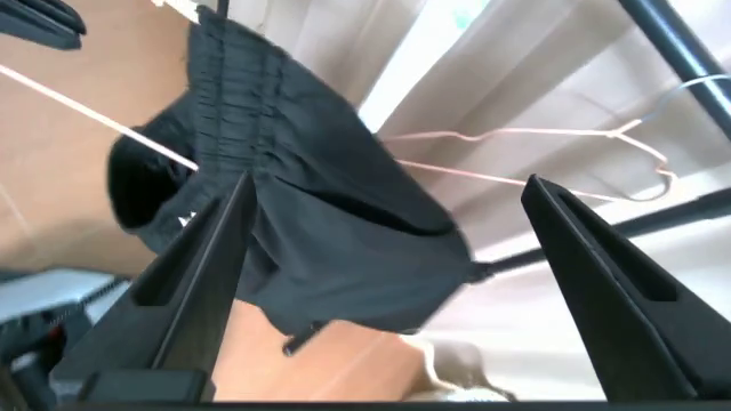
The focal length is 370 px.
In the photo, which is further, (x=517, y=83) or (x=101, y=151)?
(x=101, y=151)

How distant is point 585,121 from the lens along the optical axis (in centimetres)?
53.5

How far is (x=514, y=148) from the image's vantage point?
66.0 centimetres

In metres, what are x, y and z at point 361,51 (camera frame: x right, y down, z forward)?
(-0.002, -0.333, 0.797)

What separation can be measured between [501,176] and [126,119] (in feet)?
3.95

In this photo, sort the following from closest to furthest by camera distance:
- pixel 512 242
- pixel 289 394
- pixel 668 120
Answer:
pixel 668 120 < pixel 512 242 < pixel 289 394

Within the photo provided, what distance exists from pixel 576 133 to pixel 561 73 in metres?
0.09

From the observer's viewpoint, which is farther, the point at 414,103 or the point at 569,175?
the point at 414,103

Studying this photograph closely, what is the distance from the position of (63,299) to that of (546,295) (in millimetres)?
1088

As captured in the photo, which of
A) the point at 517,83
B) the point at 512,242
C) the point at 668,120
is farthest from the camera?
the point at 512,242

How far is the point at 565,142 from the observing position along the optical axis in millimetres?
572

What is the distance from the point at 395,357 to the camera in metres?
1.34

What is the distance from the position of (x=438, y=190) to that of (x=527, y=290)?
0.989 ft

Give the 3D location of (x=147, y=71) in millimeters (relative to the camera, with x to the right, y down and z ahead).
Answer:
(-755, -473, 1285)

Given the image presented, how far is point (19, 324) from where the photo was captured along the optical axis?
31.03 inches

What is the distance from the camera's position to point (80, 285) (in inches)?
34.39

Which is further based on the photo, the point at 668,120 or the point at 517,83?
the point at 517,83

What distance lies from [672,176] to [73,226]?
1.42m

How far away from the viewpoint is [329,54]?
0.89 meters

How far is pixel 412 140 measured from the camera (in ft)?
2.83

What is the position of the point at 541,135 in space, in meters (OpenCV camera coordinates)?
(0.294, -0.115, 0.601)

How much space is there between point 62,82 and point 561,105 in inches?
56.90

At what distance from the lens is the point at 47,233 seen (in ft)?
3.49
